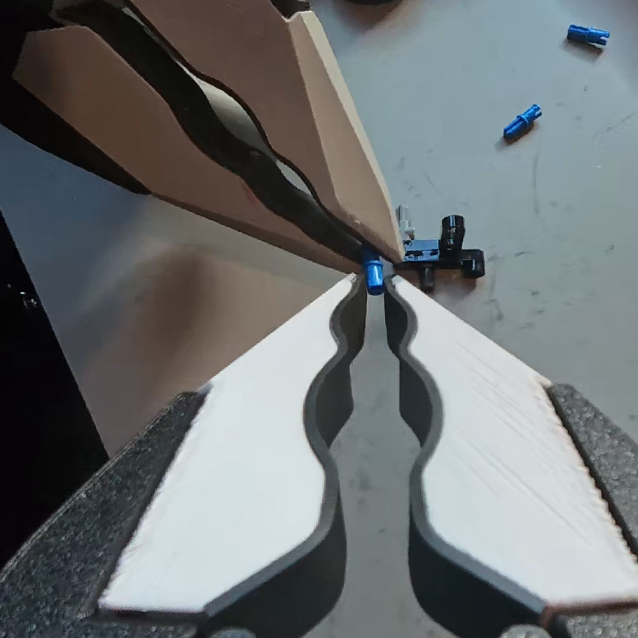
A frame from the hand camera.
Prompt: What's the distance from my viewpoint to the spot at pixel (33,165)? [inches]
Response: around 9.4 inches

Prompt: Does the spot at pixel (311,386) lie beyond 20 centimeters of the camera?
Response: no

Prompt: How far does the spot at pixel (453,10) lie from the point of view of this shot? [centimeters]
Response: around 23.4 centimeters

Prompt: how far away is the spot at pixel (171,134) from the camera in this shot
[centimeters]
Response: around 14.5 centimeters

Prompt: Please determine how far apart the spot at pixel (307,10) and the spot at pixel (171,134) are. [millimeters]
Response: around 44 millimeters

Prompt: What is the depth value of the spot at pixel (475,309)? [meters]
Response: around 0.188 meters

